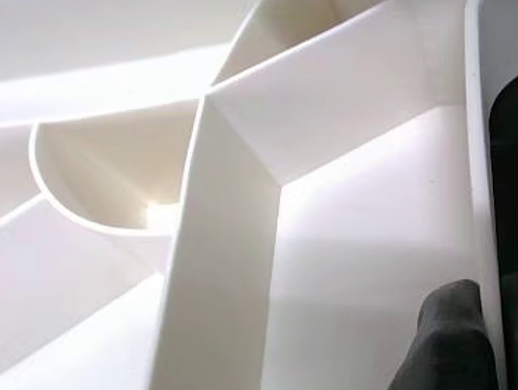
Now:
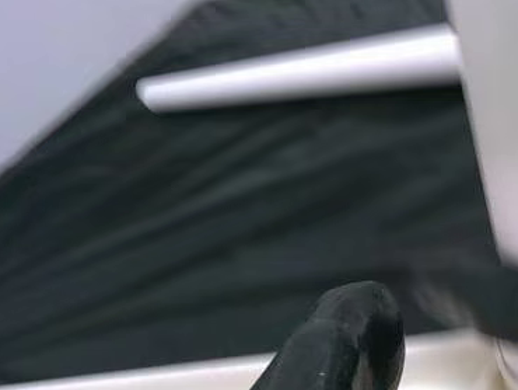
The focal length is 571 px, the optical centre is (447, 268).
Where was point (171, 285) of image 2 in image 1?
out of view
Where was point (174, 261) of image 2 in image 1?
out of view
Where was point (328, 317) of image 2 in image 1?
on the gripper
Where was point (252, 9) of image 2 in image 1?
out of view
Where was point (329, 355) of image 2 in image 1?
on the gripper
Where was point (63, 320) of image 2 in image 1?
out of view
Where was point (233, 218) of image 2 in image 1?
out of view
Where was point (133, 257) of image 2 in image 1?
out of view
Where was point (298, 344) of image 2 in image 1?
on the gripper
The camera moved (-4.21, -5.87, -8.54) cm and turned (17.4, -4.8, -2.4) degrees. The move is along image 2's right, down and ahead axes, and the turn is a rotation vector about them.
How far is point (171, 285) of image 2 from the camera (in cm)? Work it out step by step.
Same point in image 1: out of view, so can't triangulate
Depth by eye ≈ 37.7 cm
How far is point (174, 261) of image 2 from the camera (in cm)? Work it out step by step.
Same point in image 1: out of view, so can't triangulate
Depth by eye ≈ 39.6 cm
